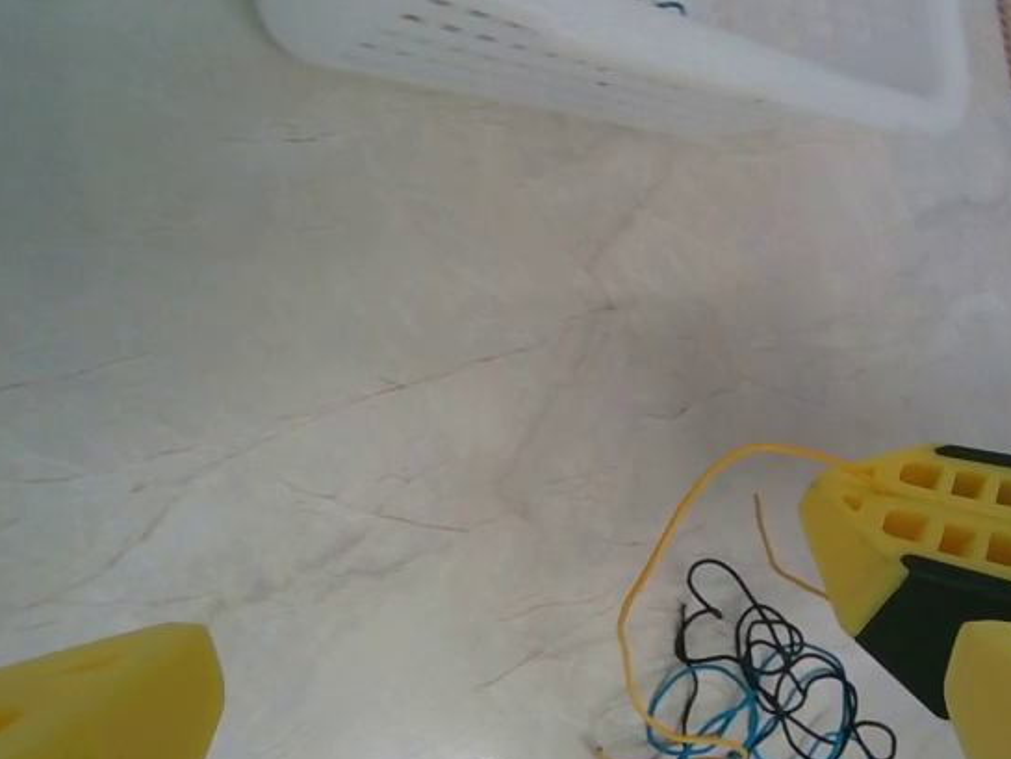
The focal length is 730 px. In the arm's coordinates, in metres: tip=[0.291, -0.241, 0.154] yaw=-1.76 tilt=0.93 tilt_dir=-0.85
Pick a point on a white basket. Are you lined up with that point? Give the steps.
White basket: pixel (830, 26)
Going straight down, the gripper lands at: (263, 607)
Offset right in the image ≈ 0.172 m
Offset up in the image ≈ 0.217 m
Image right, in the arm's axes = (cos(yaw), sin(yaw)) = (cos(-1.76), sin(-1.76)) = (-0.188, -0.982)
Image up, in the arm's axes = (-sin(yaw), cos(yaw)) = (0.982, -0.188)
Move = offset right × image right + offset up × image up = 0.172 × (-0.188, -0.982) + 0.217 × (0.982, -0.188) = (0.181, -0.210) m
Target = tip + move = (0.291, -0.241) + (0.181, -0.210) = (0.472, -0.451) m
Length of the move = √(0.181² + (-0.210)²) = 0.277 m
Lined up (within 0.02 m)? 0.277 ≥ 0.02, so no
